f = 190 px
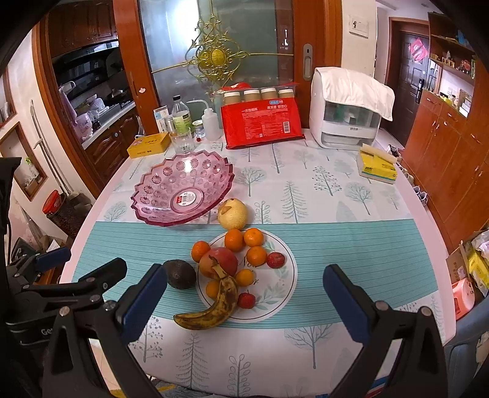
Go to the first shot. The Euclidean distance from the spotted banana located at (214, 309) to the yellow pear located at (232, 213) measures nineteen centimetres.
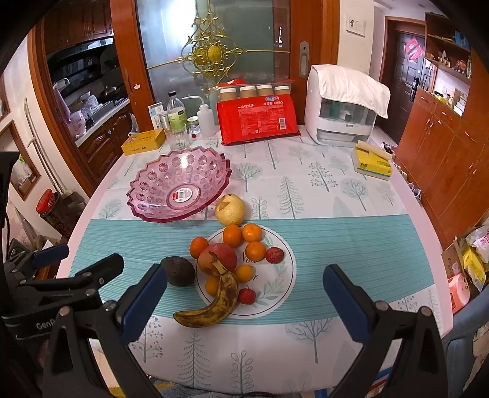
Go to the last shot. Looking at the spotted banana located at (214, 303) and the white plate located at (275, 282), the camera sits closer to the spotted banana.
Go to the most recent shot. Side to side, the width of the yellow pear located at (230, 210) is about seven centimetres.
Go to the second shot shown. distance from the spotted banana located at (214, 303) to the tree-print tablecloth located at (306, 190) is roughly thirty-six centimetres
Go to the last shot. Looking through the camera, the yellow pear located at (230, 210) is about thirty-eight centimetres away.
